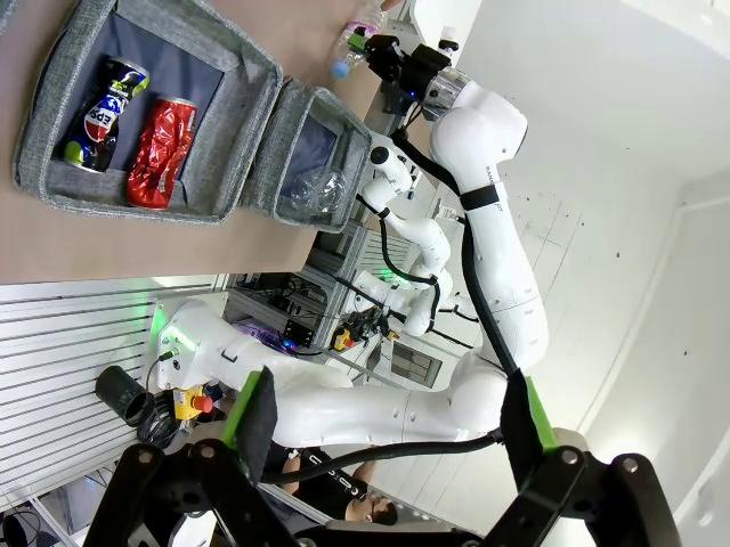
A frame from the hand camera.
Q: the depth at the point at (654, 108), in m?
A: 2.070m.
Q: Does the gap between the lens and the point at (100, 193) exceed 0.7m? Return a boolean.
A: False
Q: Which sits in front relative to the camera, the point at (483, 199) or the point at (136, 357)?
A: The point at (483, 199).
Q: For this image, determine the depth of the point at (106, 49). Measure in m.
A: 0.303m.
